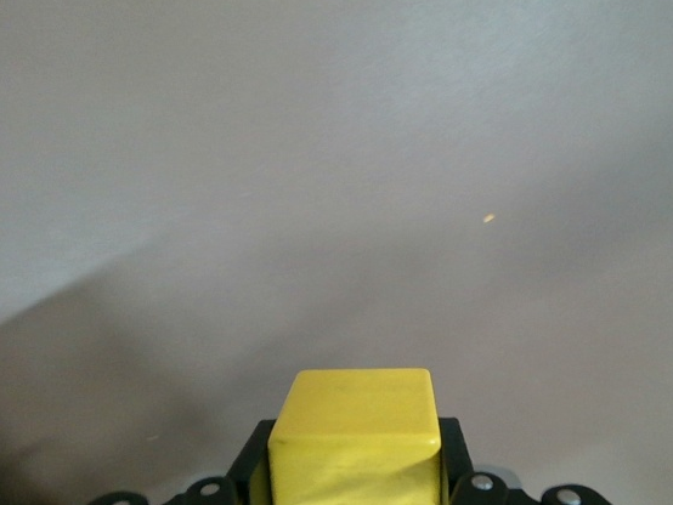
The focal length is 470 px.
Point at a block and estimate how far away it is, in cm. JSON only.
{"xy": [352, 443], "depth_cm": 13.4}
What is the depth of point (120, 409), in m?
0.358
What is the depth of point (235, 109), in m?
0.313
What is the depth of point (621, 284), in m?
0.345
